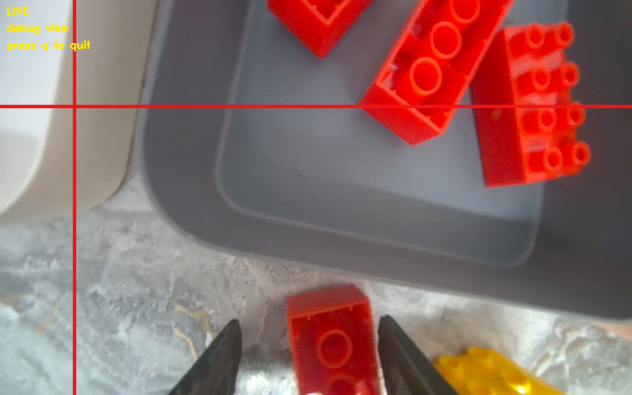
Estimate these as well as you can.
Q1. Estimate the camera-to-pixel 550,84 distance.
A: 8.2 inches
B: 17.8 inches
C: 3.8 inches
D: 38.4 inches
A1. C

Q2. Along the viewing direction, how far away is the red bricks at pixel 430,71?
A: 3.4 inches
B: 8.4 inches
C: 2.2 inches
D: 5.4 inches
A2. A

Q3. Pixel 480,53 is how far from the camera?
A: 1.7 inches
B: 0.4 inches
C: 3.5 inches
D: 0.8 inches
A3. C

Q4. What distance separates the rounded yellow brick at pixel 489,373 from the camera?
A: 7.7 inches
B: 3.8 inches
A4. B

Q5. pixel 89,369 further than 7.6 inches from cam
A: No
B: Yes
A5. A

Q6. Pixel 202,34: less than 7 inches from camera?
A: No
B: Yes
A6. B

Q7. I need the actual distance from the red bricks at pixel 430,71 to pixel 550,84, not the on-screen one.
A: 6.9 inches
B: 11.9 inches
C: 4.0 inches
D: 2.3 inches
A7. D

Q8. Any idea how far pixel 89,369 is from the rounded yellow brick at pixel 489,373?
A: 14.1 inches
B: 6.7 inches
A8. B

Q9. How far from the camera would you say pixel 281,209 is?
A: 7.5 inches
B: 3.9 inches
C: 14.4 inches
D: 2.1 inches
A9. B

